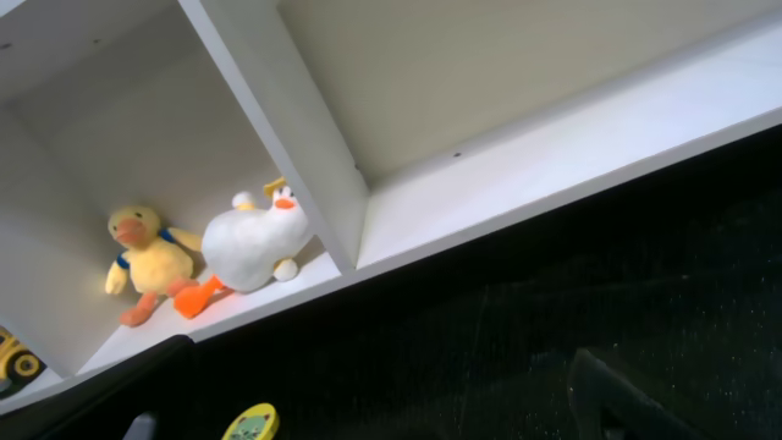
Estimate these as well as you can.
Q1. Side of the yellow plush duck at (155, 262) with respect to the end effector: left or right?
A1. Left.

Q2. Side of the white plush duck at (257, 237) with respect to the end effector: left or right?
A2. Left.

Q3. Along the approach direction, how far is the yellow plush duck at (155, 262) past the fingertips? A rough figure will do.
A3. 11 inches.

